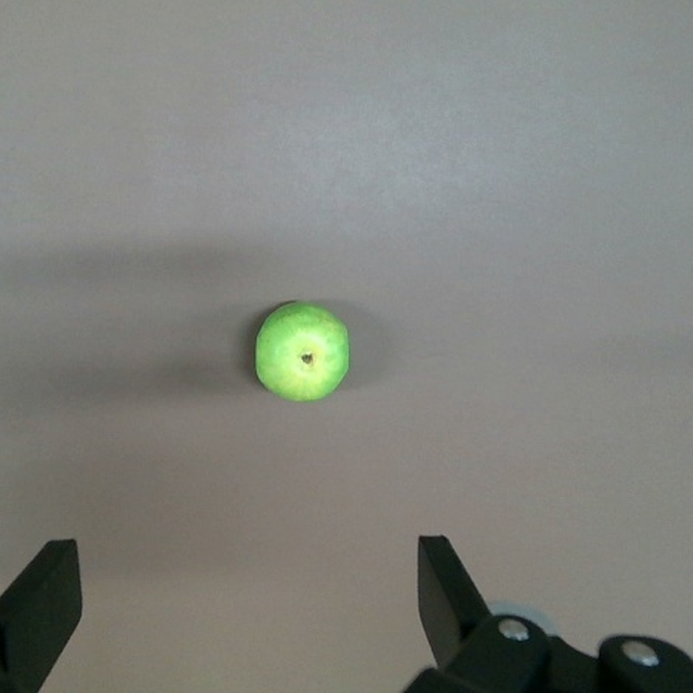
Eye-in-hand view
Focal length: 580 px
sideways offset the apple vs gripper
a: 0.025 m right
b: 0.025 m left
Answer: a
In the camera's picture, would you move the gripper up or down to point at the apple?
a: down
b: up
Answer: b
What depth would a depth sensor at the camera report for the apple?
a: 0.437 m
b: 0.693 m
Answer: a
